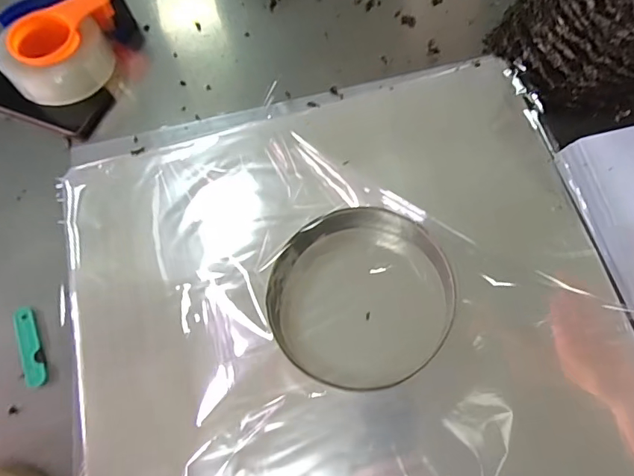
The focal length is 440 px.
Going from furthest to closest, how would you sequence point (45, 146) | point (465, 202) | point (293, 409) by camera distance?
point (45, 146), point (465, 202), point (293, 409)

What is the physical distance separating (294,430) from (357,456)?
66 mm

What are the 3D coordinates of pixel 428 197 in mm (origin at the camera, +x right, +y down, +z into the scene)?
(128, -46, 502)

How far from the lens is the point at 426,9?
622 millimetres

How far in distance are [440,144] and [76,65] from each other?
1.620 feet

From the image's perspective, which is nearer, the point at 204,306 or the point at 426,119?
the point at 204,306

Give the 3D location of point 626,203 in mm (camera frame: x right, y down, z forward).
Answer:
(348, -39, 474)

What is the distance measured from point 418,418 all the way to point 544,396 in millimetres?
133

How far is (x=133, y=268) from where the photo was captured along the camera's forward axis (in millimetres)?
515

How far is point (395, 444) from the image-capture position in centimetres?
41.5

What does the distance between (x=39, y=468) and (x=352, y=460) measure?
31.0 centimetres

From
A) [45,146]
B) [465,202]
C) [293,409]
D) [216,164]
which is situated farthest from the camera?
[45,146]

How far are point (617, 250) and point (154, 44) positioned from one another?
65.8cm

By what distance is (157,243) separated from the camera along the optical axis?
1.738 feet

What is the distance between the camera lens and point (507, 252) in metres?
0.470

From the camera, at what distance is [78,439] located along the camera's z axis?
0.454 metres

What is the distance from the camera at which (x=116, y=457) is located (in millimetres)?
439

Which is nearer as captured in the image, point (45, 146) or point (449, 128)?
point (449, 128)

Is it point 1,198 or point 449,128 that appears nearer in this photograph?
point 449,128

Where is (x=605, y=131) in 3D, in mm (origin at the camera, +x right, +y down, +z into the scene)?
(343, -127, 507)

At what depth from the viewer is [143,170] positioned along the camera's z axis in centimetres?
55.7

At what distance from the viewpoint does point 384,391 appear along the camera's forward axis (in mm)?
428

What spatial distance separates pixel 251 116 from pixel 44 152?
0.881ft
